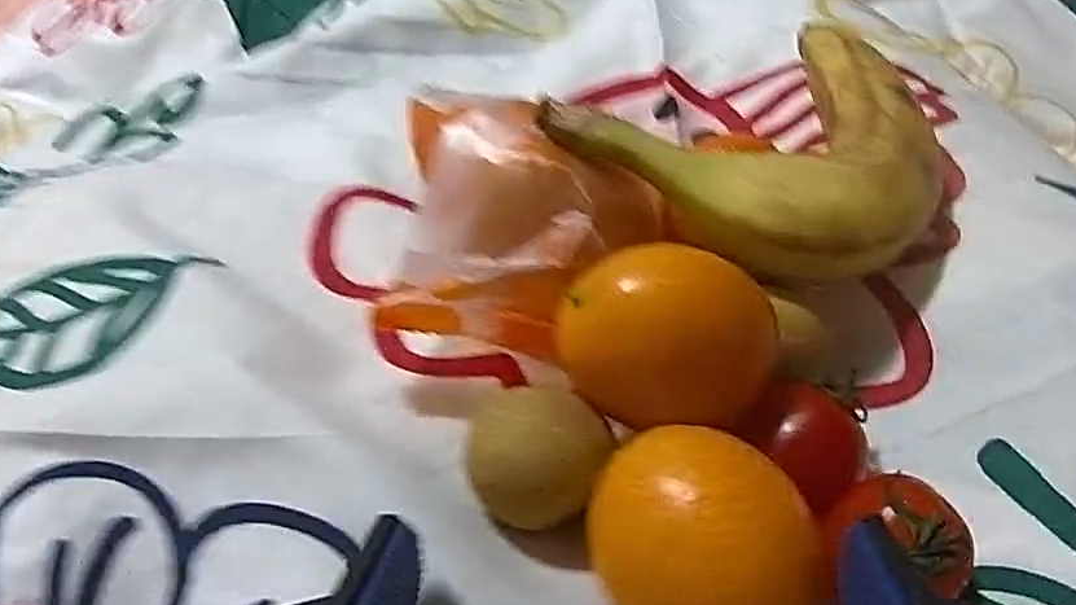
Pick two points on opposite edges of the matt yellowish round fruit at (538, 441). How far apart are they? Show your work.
True span ≈ 2.7 cm
Edges: (498, 522), (564, 390)
Span in pixels = √((564 - 498)² + (522 - 390)²) = 148 px
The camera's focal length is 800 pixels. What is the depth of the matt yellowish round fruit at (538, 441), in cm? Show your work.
Depth = focal length · true span / span in pixels = 800 · 2.7 / 148 = 14.6 cm
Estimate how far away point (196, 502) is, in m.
0.132
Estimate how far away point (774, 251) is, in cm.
16.5
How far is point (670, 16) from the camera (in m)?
0.295
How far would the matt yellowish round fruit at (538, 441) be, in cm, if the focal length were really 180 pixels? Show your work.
Depth = focal length · true span / span in pixels = 180 · 2.7 / 148 = 3.3 cm
